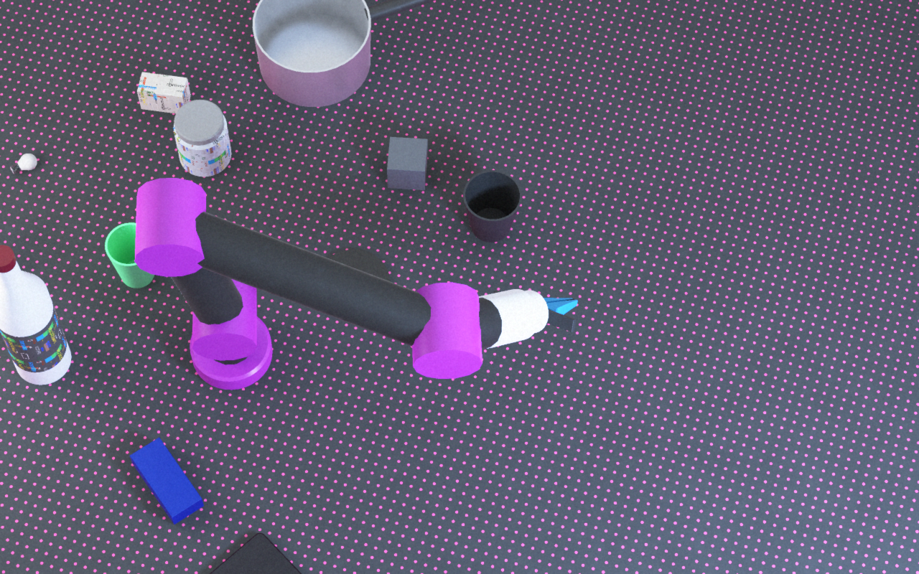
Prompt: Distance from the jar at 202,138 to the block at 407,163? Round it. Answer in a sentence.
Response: The distance is about 1 ft.

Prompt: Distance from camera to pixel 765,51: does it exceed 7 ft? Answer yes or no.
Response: yes

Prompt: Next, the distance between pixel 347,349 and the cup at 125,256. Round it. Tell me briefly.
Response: 1 ft

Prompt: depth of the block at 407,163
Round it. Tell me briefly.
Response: Roughly 9 ft from the viewpoint.

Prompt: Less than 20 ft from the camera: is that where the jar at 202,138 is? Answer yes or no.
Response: yes

